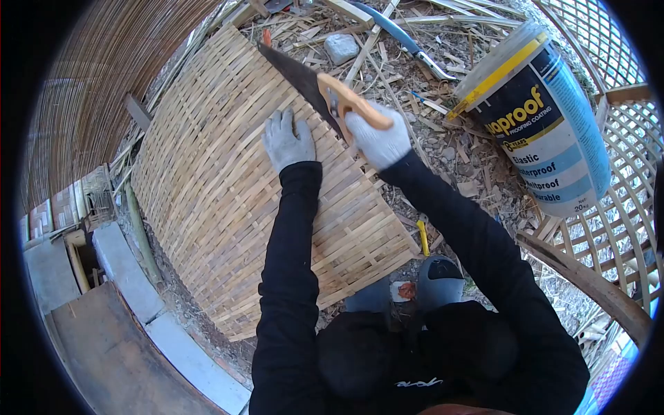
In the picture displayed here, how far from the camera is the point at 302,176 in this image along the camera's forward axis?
422 millimetres

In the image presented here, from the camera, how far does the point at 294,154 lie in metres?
0.43

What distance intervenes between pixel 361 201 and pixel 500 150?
41.3 centimetres

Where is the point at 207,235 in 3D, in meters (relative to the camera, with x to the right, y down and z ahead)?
(-0.471, 0.100, 0.605)

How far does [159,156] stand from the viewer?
0.60m

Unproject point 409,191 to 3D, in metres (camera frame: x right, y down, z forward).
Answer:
(0.097, -0.021, 0.312)

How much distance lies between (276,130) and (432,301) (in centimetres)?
58.1

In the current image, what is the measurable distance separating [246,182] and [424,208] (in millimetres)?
448

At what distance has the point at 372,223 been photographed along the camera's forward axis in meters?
0.48

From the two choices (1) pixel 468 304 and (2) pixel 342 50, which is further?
(2) pixel 342 50

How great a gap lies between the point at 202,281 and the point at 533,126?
1.09m

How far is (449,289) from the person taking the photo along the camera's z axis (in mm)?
490

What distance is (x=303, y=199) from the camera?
407mm

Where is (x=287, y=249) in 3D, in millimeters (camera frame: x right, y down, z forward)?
(-95, 72, 333)

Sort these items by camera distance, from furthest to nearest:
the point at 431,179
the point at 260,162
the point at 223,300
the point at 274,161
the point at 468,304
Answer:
the point at 223,300 > the point at 260,162 > the point at 274,161 > the point at 468,304 > the point at 431,179

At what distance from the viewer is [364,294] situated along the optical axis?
20.47 inches

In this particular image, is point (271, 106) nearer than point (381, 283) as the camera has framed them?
Yes

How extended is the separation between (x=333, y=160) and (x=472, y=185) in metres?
0.36

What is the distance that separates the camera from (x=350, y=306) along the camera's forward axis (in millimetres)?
537

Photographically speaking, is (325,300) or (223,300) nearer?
(325,300)

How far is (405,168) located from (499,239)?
0.18 meters

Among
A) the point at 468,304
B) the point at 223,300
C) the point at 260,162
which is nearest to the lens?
the point at 468,304

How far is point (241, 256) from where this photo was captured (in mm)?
574
